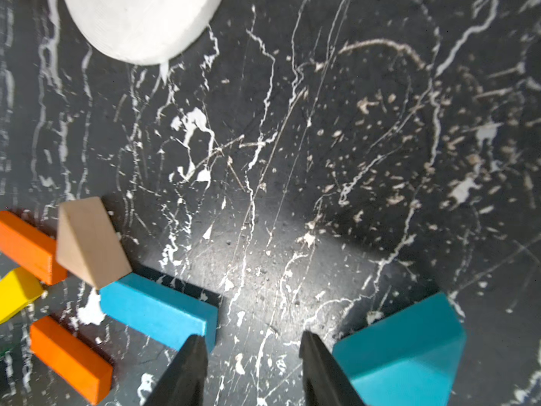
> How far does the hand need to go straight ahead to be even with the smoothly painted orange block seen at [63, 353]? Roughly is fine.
8 cm
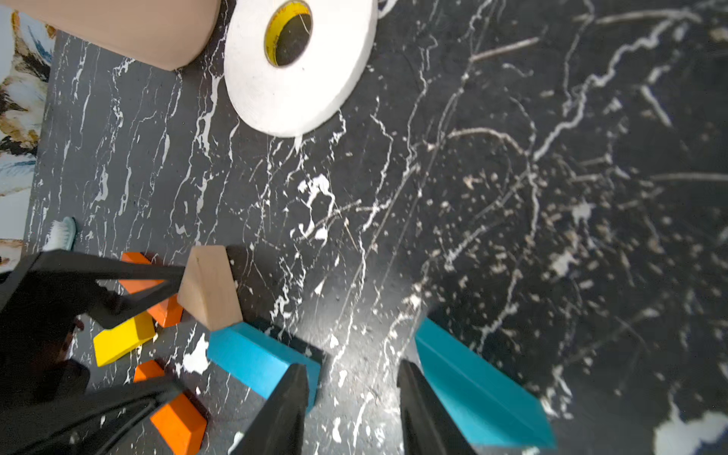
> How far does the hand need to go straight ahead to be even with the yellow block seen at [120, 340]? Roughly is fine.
11 cm
